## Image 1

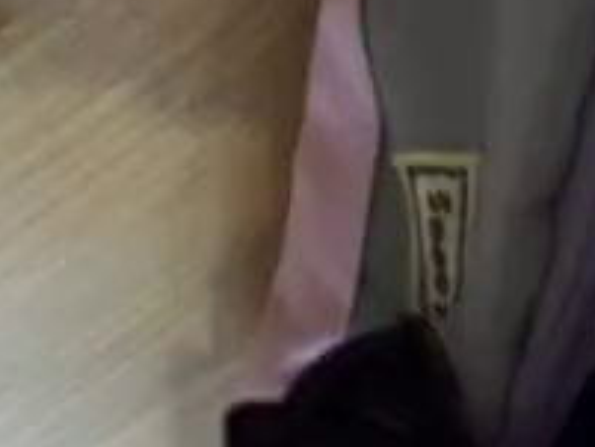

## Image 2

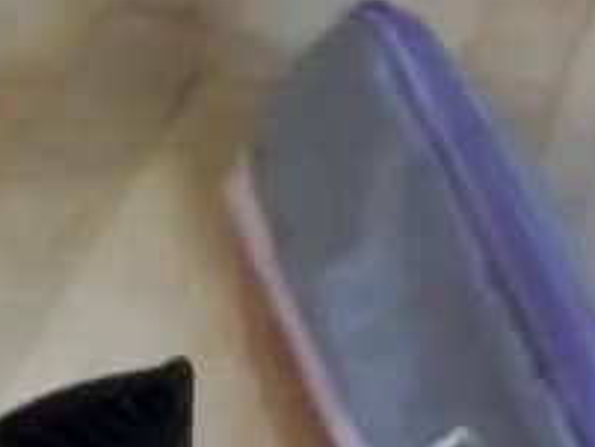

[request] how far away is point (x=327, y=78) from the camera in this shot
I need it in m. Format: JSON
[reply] {"answer_m": 0.346}
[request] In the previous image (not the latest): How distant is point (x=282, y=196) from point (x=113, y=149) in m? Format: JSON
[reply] {"answer_m": 0.040}
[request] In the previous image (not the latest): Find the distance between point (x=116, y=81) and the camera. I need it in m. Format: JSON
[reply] {"answer_m": 0.243}
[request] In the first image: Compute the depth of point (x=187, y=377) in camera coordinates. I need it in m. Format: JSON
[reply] {"answer_m": 0.252}
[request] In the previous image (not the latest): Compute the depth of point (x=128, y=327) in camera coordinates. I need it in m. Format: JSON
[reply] {"answer_m": 0.249}
